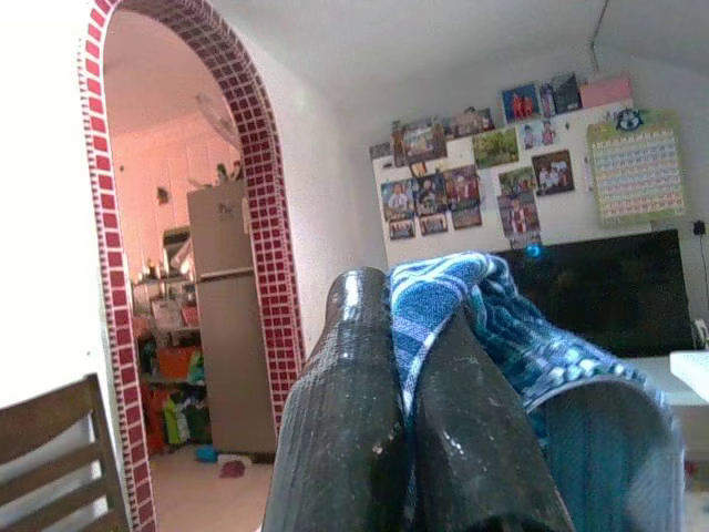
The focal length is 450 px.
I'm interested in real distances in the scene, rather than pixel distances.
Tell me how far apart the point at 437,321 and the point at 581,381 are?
0.04 m

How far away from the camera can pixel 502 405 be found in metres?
0.06

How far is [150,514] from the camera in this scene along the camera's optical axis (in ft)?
3.91

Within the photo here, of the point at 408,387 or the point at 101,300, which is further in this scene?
the point at 101,300

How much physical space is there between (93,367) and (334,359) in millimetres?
1258

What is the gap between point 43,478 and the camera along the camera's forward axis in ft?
3.03

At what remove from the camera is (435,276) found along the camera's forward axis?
83 millimetres

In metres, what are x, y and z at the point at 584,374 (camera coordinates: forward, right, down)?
(0.085, 0.043, 0.020)

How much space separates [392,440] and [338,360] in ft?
0.04

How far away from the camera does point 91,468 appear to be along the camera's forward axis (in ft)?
3.37

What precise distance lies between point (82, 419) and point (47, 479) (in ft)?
0.43

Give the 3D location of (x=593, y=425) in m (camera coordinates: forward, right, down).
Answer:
(0.097, 0.051, 0.034)

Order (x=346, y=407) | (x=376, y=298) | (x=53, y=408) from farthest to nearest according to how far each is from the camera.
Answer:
(x=53, y=408) → (x=376, y=298) → (x=346, y=407)

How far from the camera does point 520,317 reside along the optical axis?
10.0 centimetres

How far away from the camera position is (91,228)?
1.18 metres

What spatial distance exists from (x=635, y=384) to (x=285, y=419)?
6.8 cm

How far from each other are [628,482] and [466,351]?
57 mm

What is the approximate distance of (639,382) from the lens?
87mm

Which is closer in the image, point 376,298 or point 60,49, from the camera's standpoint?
point 376,298

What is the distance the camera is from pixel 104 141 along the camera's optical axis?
1257 mm

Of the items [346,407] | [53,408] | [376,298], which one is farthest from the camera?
[53,408]

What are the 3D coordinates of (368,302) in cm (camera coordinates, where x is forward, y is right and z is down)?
(7.6, 0.2, 0.6)

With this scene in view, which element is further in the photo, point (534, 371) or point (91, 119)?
point (91, 119)
